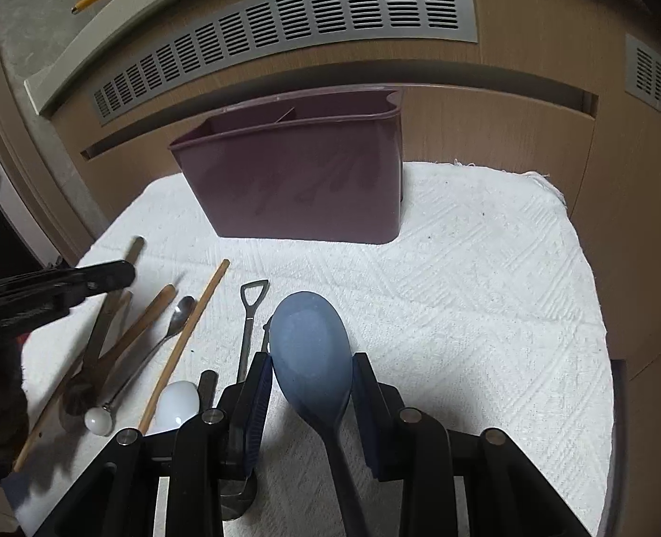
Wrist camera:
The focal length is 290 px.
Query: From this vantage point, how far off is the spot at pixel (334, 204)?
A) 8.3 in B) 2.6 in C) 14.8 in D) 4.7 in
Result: A) 8.3 in
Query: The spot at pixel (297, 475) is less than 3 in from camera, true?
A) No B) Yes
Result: A) No
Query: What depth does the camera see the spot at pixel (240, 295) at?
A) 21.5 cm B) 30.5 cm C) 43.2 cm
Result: A) 21.5 cm
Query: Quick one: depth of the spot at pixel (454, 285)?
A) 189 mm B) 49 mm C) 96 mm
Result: A) 189 mm
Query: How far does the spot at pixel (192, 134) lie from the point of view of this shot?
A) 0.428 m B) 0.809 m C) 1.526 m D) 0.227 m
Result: D) 0.227 m
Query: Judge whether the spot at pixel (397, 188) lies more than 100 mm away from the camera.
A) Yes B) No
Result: A) Yes
